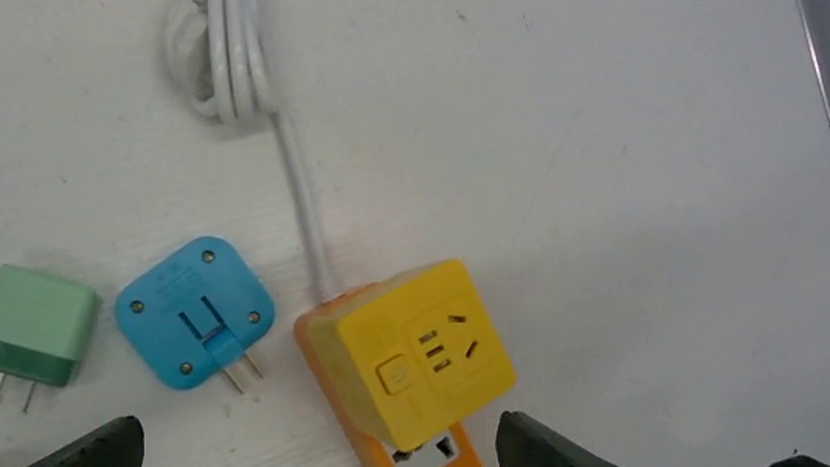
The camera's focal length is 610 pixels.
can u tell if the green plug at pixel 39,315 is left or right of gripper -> Left
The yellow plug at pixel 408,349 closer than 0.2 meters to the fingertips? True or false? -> True
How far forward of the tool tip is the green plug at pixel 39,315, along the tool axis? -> 91 millimeters
